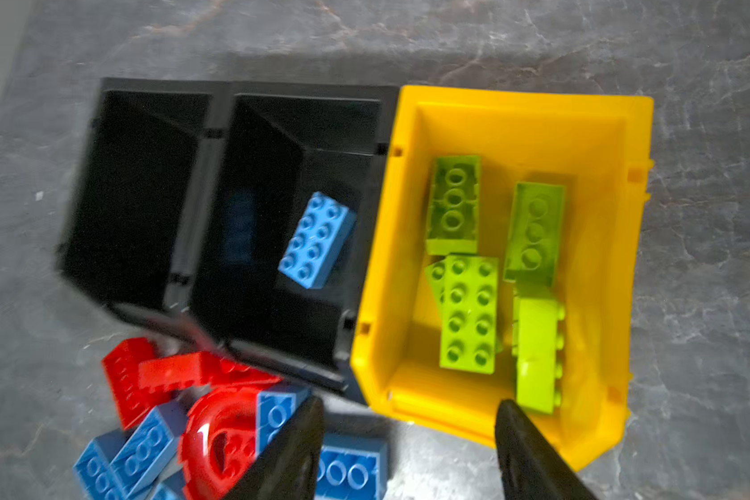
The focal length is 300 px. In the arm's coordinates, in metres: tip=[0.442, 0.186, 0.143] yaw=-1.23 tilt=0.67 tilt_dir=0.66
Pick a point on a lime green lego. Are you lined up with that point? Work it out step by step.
Lime green lego: at (453, 198)
Going straight down, the gripper lands at: (443, 356)
Gap right in the image ≈ 0.007 m
Gap up in the image ≈ 0.093 m
Image right, in the arm's axes = (cos(yaw), sin(yaw)) = (cos(-1.23), sin(-1.23)) = (0.334, -0.942)
Image up, in the arm's axes = (-sin(yaw), cos(yaw)) = (0.942, 0.334)
Move = gap right × image right + gap up × image up = 0.007 × (0.334, -0.942) + 0.093 × (0.942, 0.334) = (0.090, 0.024) m
Target = tip + move = (0.442, 0.186) + (0.090, 0.024) = (0.532, 0.210) m
Distance to move = √(0.090² + 0.024²) = 0.093 m
Lined up (within 0.02 m)? 0.093 ≥ 0.02, so no
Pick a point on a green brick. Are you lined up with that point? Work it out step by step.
Green brick: at (468, 332)
Going straight down, the gripper lands at: (443, 356)
Gap right in the image ≈ 0.014 m
Gap up in the image ≈ 0.013 m
Image right, in the arm's axes = (cos(yaw), sin(yaw)) = (cos(-1.23), sin(-1.23)) = (0.334, -0.942)
Image up, in the arm's axes = (-sin(yaw), cos(yaw)) = (0.942, 0.334)
Move = gap right × image right + gap up × image up = 0.014 × (0.334, -0.942) + 0.013 × (0.942, 0.334) = (0.017, -0.009) m
Target = tip + move = (0.442, 0.186) + (0.017, -0.009) = (0.459, 0.177) m
Distance to move = √(0.017² + (-0.009)²) = 0.019 m
Lined up (within 0.02 m)? 0.019 < 0.02, so yes
